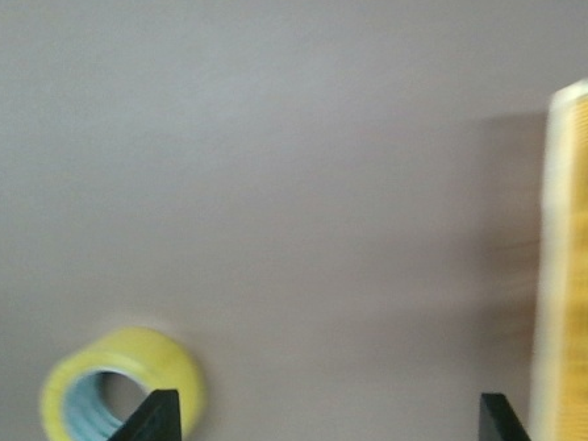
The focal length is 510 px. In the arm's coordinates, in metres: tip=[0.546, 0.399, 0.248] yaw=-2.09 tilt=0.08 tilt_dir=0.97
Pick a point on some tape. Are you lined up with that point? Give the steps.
Tape: pixel (78, 420)
Going straight down, the gripper lands at: (375, 265)
Error right in the picture ~ -0.237 m
Error up in the picture ~ -0.122 m
Picture right, in the arm's axes = (cos(yaw), sin(yaw)) = (cos(-2.09), sin(-2.09)) = (-0.496, -0.868)
Picture up, in the arm's axes = (-sin(yaw), cos(yaw)) = (0.868, -0.496)
Move = error right * picture right + error up * picture up = -0.237 * (-0.496, -0.868) + (-0.122) * (0.868, -0.496) = (0.012, 0.266) m
Goal = tip + move = (0.546, 0.399) + (0.012, 0.266) = (0.558, 0.665) m
Length of the move = sqrt(0.012**2 + 0.266**2) = 0.266 m
Lined up (within 0.02 m)? 0.266 >= 0.02, so no
